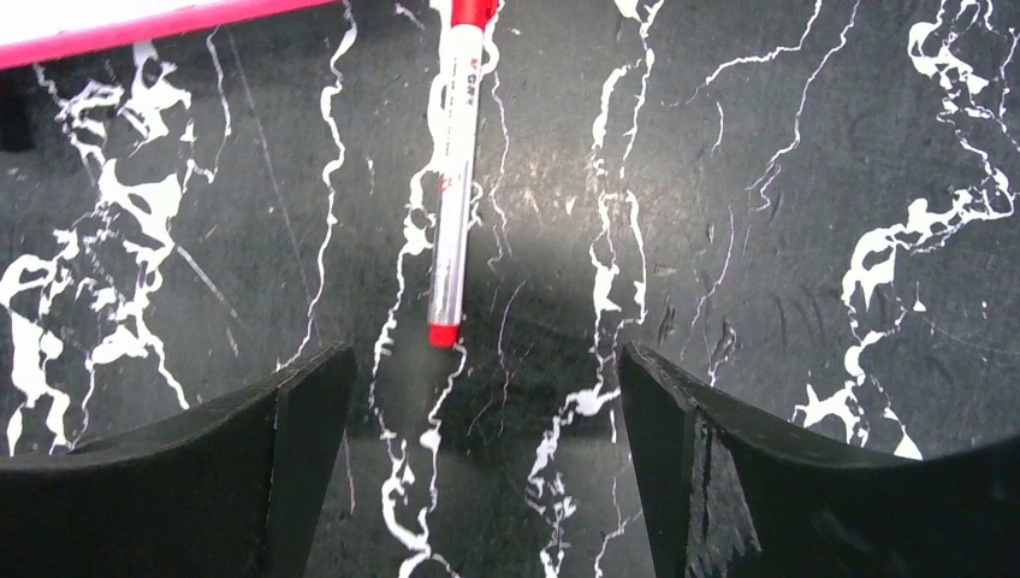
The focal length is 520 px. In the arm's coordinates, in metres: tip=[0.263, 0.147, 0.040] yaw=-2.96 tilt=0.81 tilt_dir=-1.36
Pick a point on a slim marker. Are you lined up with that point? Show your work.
Slim marker: at (452, 181)
Spot straight below the gripper: (489, 340)
Offset right in the picture: about -0.010 m
Offset up in the picture: about 0.053 m
Picture right, in the arm's axes = (cos(yaw), sin(yaw)) = (cos(-2.96), sin(-2.96)) = (-0.984, -0.181)
Picture up, in the arm's axes = (-sin(yaw), cos(yaw)) = (0.181, -0.984)
Move = offset right * picture right + offset up * picture up = -0.010 * (-0.984, -0.181) + 0.053 * (0.181, -0.984) = (0.019, -0.050) m
New position = tip + move = (0.263, 0.147) + (0.019, -0.050) = (0.282, 0.097) m
Length of the move = sqrt(0.019^2 + (-0.050)^2) = 0.053 m
Lined up (within 0.02 m)? 0.053 >= 0.02, so no
